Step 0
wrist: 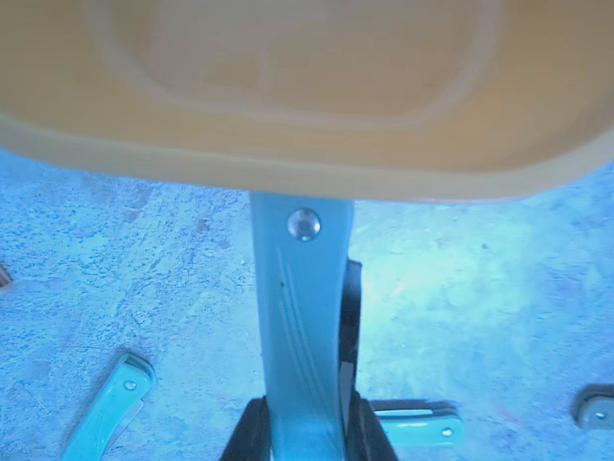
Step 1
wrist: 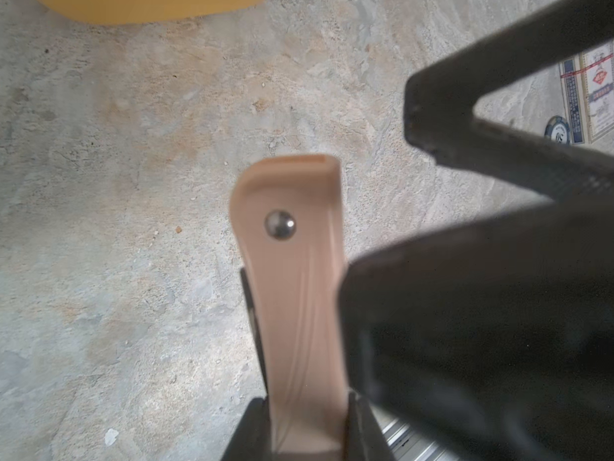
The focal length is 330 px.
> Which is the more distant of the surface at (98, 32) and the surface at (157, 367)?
The surface at (157, 367).
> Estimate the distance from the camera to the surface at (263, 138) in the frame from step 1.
Approx. 0.21 m.
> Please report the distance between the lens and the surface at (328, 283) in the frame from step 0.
Approx. 0.07 m.
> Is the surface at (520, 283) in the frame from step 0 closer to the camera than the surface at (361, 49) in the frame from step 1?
Yep.
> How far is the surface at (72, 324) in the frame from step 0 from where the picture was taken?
Approx. 0.18 m.
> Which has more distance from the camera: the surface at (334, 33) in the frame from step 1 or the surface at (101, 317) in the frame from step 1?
The surface at (334, 33) in the frame from step 1.
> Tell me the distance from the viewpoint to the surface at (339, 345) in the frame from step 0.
Approx. 0.08 m.
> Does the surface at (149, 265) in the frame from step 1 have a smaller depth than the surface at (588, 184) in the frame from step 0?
Nope.
